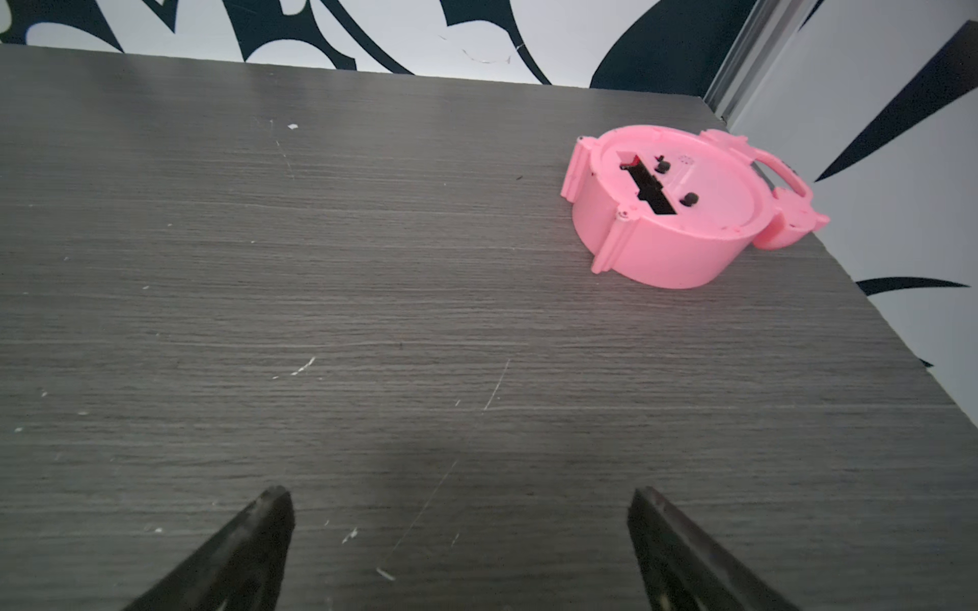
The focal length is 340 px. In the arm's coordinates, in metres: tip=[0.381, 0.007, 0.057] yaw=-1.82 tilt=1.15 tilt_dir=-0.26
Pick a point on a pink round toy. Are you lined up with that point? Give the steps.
Pink round toy: at (670, 198)
Spot straight below the gripper: (486, 532)
Offset right in the image ≈ 0.104 m
Offset up in the image ≈ 0.149 m
Image right, in the arm's axes = (cos(yaw), sin(yaw)) = (cos(-1.82), sin(-1.82)) = (-0.247, -0.969)
Image up, in the arm's axes = (-sin(yaw), cos(yaw)) = (0.969, -0.247)
Move = offset right * image right + offset up * image up = 0.104 * (-0.247, -0.969) + 0.149 * (0.969, -0.247) = (0.119, -0.138) m
Goal = tip + move = (0.381, 0.007) + (0.119, -0.138) = (0.500, -0.131) m
Distance to move = sqrt(0.119^2 + (-0.138)^2) = 0.182 m
Lined up (within 0.02 m)? 0.182 >= 0.02, so no
